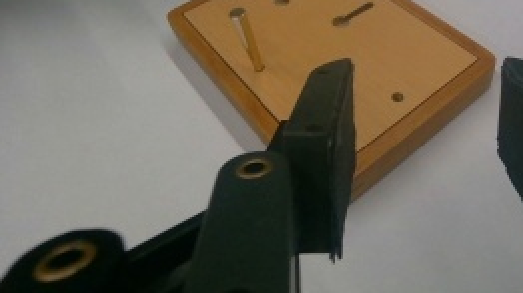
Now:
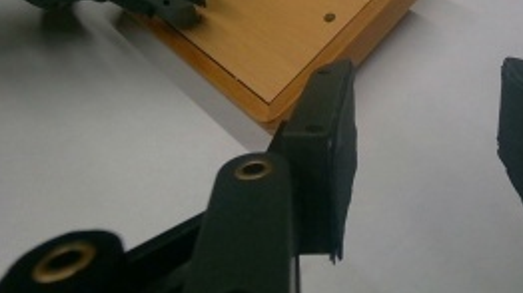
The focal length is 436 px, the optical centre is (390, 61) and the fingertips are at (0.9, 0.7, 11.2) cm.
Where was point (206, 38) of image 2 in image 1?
[263, 86]
